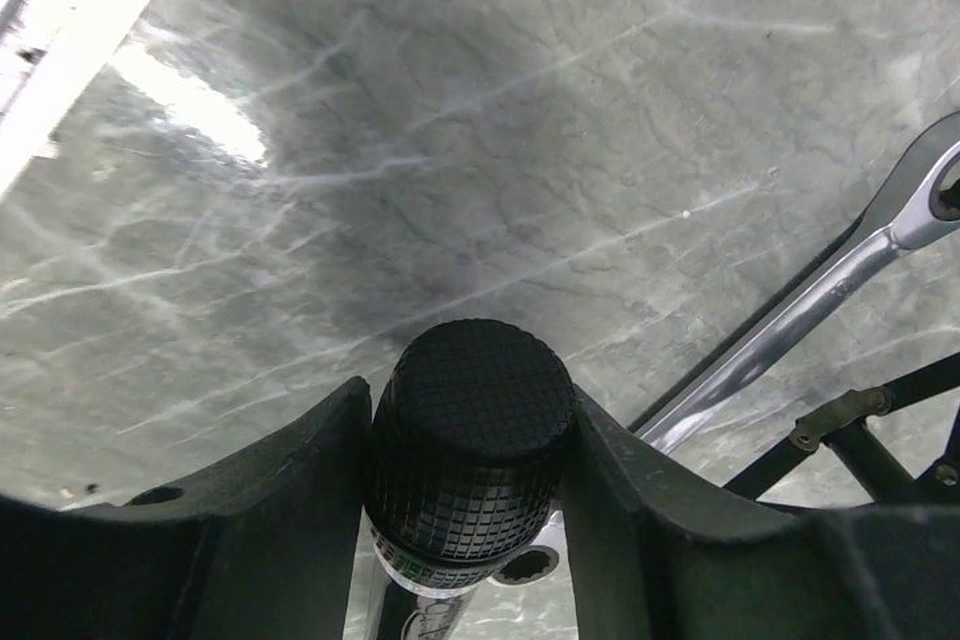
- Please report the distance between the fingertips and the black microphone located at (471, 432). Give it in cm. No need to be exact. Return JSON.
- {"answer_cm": 5}
